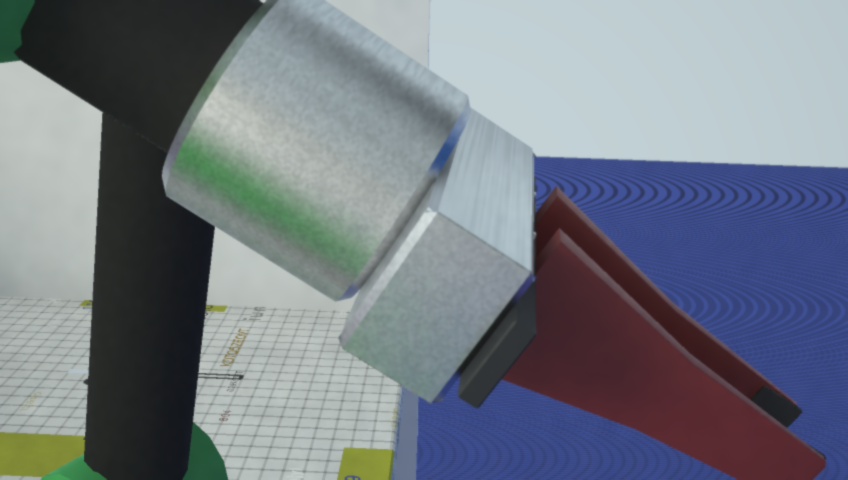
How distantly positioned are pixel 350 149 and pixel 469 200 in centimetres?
3.1

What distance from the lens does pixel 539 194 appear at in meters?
4.03

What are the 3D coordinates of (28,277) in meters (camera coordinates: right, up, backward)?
(-0.431, -0.041, -1.012)

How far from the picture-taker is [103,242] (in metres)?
0.38

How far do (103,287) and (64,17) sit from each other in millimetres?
179

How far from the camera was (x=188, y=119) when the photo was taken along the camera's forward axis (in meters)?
0.22

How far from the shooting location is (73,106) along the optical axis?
0.95 meters

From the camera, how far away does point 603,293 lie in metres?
0.24

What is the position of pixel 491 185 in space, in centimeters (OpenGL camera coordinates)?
(1.8, 1.4, -24.2)

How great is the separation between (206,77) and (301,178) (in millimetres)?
35

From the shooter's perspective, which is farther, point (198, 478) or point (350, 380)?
point (350, 380)

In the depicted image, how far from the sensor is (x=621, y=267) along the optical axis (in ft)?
0.90

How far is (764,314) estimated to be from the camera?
2.85 metres

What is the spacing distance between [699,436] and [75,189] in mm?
854

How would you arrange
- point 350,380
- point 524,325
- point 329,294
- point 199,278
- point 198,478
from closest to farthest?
point 524,325 < point 329,294 < point 199,278 < point 198,478 < point 350,380

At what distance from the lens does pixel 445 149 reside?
0.756ft

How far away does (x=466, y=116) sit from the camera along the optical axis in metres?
0.24

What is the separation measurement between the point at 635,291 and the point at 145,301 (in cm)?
20.6

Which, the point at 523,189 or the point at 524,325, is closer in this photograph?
the point at 524,325

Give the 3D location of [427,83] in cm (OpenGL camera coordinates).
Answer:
(0.1, 4.0, -23.9)

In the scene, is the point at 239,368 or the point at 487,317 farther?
the point at 239,368

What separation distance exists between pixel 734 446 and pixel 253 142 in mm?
153

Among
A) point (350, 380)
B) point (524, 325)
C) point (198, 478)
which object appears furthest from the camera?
point (350, 380)
